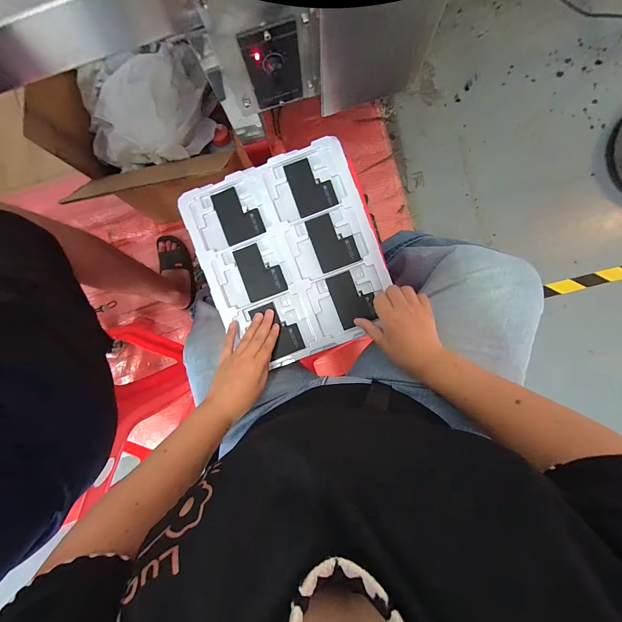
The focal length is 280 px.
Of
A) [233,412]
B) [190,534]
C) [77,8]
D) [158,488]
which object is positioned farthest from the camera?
[77,8]

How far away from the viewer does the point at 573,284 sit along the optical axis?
2.994 feet

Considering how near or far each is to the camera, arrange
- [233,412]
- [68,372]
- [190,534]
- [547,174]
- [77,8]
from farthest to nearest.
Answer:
[547,174]
[77,8]
[68,372]
[233,412]
[190,534]

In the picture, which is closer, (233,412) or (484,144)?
(233,412)

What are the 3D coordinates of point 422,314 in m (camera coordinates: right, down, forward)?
(0.145, 0.004, 0.361)

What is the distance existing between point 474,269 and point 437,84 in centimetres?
88.7

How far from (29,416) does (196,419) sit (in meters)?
0.23

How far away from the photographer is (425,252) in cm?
52.0

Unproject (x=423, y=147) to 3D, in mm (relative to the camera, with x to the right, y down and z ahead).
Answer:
(377, -547, 925)

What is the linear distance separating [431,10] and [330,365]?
47.58 inches

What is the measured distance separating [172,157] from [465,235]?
36.01 inches

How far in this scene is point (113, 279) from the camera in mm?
719

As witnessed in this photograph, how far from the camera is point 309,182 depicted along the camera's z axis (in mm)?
454

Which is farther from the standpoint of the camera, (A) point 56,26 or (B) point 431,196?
(B) point 431,196

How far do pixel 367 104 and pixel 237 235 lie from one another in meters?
0.78

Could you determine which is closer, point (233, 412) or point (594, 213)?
point (233, 412)

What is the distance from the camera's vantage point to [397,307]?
36.7 centimetres

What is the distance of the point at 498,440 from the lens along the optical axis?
29.2cm

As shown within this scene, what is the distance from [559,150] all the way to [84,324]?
139.3 centimetres

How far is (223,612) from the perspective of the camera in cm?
13.0

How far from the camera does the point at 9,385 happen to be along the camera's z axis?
0.36 m

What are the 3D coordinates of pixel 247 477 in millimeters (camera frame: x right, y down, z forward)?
(-43, 112, 187)

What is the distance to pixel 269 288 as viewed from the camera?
45.5 centimetres
